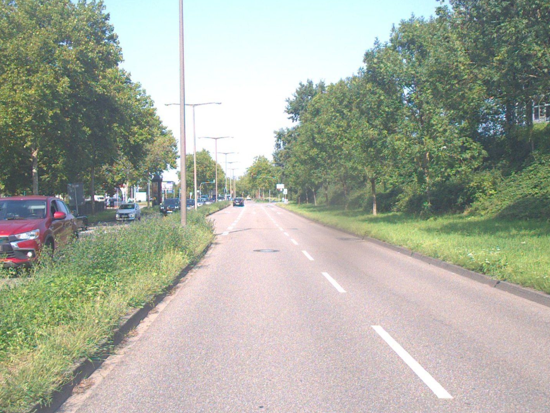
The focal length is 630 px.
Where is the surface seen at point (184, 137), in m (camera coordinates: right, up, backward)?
(-3.48, 2.50, -23.92)

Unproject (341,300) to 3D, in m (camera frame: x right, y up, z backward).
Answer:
(1.05, -1.42, -9.93)

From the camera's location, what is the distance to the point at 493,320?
27.3ft

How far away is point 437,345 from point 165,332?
3085mm

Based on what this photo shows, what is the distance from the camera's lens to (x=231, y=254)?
1822 centimetres

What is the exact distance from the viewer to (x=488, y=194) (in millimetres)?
34698

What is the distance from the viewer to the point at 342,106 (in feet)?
151

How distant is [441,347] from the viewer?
261 inches

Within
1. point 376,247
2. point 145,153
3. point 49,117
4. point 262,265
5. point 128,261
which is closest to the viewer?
point 128,261

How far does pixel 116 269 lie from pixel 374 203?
38.6 metres

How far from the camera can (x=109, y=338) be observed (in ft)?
20.7

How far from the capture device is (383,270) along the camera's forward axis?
1434cm

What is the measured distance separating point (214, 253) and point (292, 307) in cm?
937

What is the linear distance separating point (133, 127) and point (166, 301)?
47209 mm

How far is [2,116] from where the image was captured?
117 ft

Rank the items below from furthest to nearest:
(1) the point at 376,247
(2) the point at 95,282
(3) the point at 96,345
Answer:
(1) the point at 376,247 > (2) the point at 95,282 > (3) the point at 96,345

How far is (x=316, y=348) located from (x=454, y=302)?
3949 mm

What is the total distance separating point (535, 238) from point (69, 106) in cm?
2984

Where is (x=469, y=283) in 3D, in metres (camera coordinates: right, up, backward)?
(3.81, -1.43, -12.29)

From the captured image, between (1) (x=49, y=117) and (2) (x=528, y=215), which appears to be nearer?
(2) (x=528, y=215)

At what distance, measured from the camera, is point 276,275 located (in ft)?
43.3

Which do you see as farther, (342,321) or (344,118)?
(344,118)

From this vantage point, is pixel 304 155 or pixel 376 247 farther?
pixel 304 155
